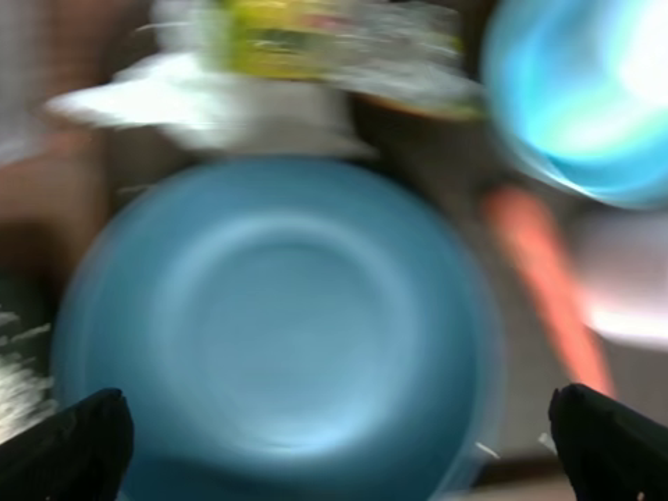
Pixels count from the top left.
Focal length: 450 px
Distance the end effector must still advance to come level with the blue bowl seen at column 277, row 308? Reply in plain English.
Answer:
Moving straight along its axis, the tool tip reaches the level of the blue bowl seen at column 277, row 308 after 14.6 cm.
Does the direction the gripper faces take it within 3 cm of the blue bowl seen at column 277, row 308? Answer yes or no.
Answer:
No
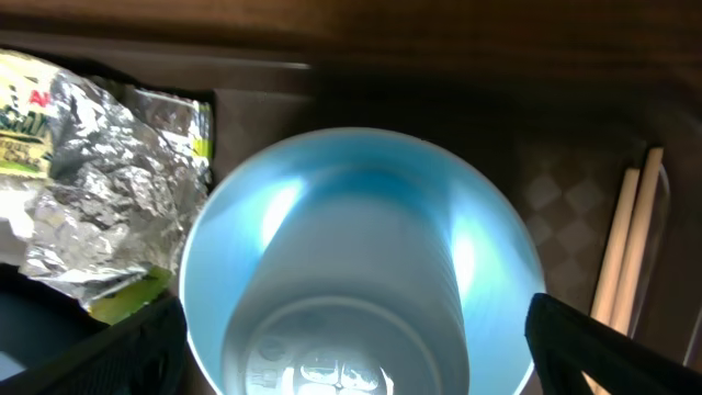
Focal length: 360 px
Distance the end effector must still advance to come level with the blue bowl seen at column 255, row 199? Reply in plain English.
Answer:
Moving straight along its axis, the tool tip reaches the level of the blue bowl seen at column 255, row 199 after 3.3 cm.
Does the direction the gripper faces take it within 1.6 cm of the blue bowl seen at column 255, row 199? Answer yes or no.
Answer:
No
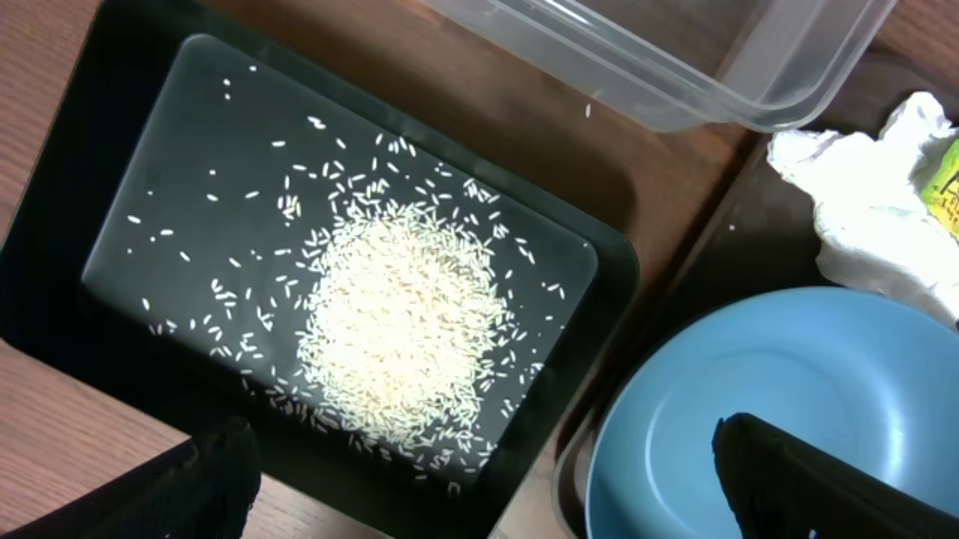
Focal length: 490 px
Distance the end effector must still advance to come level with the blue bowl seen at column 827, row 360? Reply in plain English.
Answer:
Moving straight along its axis, the tool tip reaches the level of the blue bowl seen at column 827, row 360 after 14.0 cm.
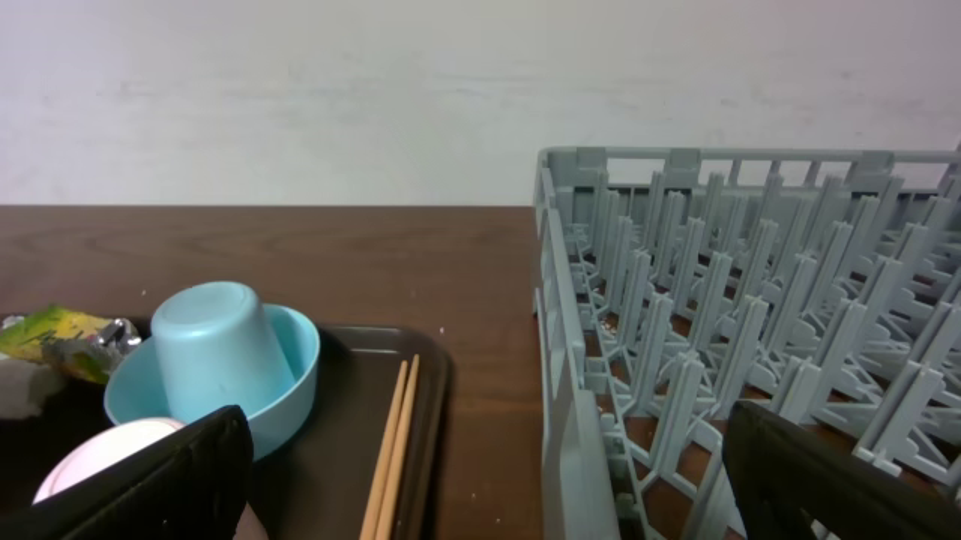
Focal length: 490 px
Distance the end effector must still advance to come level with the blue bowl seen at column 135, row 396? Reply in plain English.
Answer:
Moving straight along its axis, the tool tip reaches the level of the blue bowl seen at column 135, row 396 after 15.4 cm.
